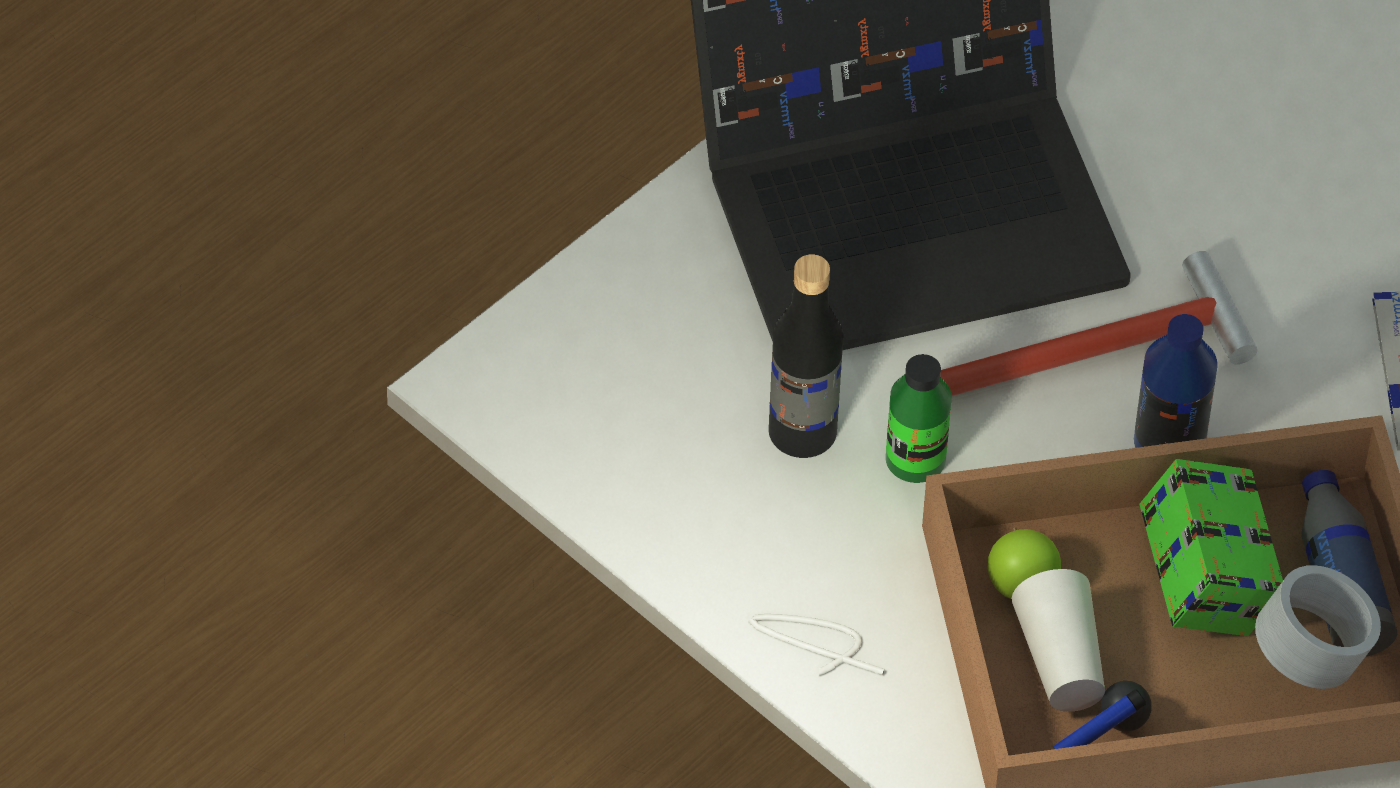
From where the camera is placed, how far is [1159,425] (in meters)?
5.05

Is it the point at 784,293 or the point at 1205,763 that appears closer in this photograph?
the point at 1205,763

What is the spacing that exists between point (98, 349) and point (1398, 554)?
5.308 ft

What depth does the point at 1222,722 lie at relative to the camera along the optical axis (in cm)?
493.6

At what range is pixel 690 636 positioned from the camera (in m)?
4.98

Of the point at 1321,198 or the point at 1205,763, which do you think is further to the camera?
the point at 1321,198

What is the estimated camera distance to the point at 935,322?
5.17 m

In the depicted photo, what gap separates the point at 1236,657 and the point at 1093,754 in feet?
0.69

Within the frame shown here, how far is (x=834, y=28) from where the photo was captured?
5.23 m

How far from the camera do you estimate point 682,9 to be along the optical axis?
6337 millimetres

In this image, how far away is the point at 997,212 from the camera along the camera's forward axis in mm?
5243

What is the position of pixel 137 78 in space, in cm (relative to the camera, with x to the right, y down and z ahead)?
(-60.1, -33.7, 626.5)

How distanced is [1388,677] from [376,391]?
142.1 centimetres

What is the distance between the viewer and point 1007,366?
16.824ft

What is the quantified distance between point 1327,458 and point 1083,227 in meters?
0.34

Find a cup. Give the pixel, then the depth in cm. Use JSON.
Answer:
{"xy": [1062, 636], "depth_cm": 491.0}

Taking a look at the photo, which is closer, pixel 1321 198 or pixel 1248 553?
pixel 1248 553

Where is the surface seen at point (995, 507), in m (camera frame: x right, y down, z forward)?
(0.254, 0.097, 5.031)
